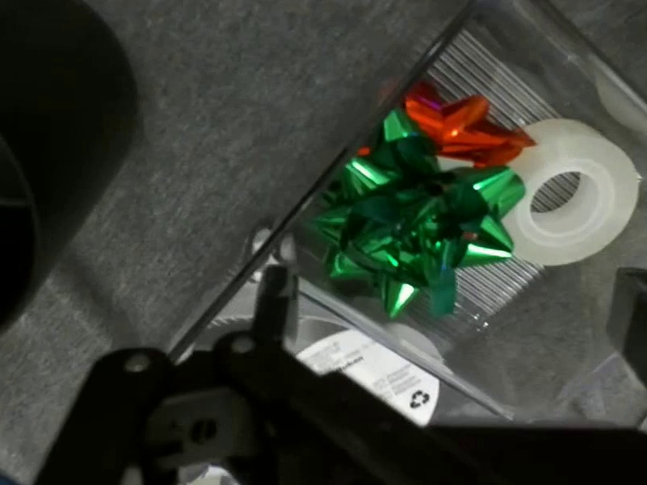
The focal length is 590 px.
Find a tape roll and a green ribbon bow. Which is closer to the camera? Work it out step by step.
Tape roll: pixel (558, 236), depth: about 23.6 cm
Green ribbon bow: pixel (410, 226), depth: about 21.1 cm
Comparison: 21.1 < 23.6
Closer to the camera: green ribbon bow
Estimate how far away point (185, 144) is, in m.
0.22
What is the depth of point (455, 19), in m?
0.21
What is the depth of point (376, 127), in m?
0.22
